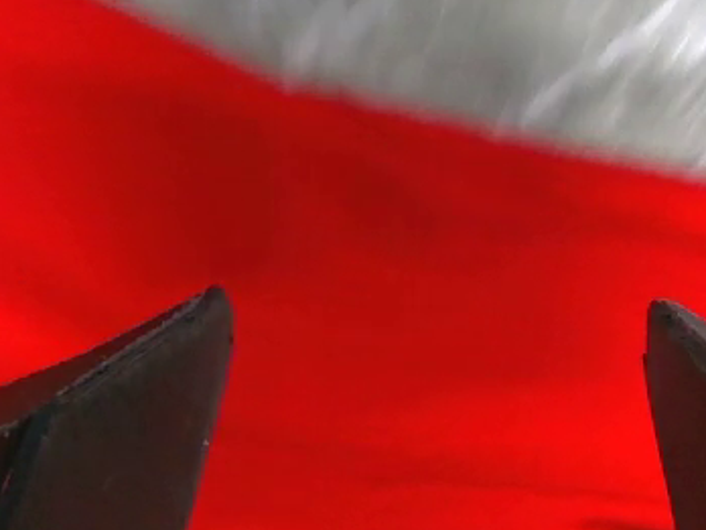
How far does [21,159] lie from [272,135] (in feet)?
0.17

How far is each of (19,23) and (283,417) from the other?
10.9 cm

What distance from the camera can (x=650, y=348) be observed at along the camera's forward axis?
0.467 feet

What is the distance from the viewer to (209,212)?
7.24 inches

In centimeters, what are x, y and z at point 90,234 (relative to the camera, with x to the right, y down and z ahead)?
(-5.7, -0.7, 18.3)

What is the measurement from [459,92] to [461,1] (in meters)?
0.02

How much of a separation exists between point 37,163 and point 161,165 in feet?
0.08

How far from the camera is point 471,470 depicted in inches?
9.15

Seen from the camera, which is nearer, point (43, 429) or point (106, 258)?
point (43, 429)

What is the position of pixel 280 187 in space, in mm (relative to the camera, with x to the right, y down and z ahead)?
(-16, -18, 185)

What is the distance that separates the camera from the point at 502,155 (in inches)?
7.68

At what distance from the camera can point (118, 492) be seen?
111 mm

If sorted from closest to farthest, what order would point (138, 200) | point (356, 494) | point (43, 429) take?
point (43, 429)
point (138, 200)
point (356, 494)

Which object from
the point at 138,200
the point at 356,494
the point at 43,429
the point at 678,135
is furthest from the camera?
the point at 356,494

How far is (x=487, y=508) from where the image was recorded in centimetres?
24.1

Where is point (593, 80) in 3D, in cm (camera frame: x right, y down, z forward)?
(6.0, -4.6, 19.1)

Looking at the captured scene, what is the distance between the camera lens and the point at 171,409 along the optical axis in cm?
12.8

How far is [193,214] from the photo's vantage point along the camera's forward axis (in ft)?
0.60

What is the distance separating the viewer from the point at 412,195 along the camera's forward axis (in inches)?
7.51

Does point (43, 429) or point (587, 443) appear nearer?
point (43, 429)

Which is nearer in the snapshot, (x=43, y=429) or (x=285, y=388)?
(x=43, y=429)

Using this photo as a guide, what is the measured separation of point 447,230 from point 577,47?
55mm
